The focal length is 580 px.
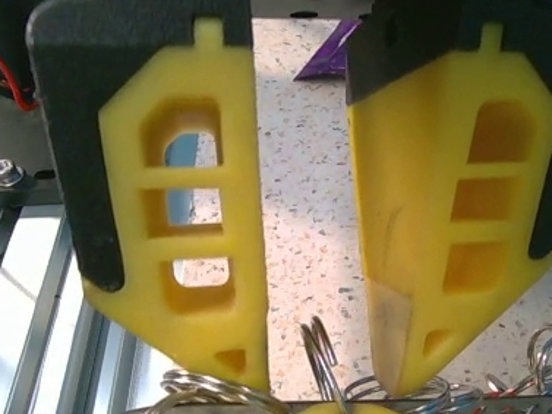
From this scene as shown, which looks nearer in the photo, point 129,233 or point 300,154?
point 129,233

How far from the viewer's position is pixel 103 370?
0.743ft

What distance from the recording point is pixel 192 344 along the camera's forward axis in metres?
0.09

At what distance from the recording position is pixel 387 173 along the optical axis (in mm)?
105

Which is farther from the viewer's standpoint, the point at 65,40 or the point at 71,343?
the point at 71,343

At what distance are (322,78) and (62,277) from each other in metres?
0.18

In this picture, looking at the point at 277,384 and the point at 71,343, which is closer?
the point at 277,384

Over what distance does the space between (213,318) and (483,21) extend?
5.8 centimetres

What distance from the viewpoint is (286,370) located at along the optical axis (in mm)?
215

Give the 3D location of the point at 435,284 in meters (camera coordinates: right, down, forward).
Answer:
(0.026, 0.013, 0.091)

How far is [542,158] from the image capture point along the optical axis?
8.5 cm

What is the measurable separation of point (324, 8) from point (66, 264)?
0.19 m

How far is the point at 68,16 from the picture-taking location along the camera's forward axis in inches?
2.79

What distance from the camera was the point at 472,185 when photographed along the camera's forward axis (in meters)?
0.09

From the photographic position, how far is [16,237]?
0.27 m

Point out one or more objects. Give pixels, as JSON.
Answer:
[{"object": "small ring", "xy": [319, 357]}]

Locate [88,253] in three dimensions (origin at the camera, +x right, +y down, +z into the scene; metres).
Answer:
(-0.025, 0.006, 0.082)
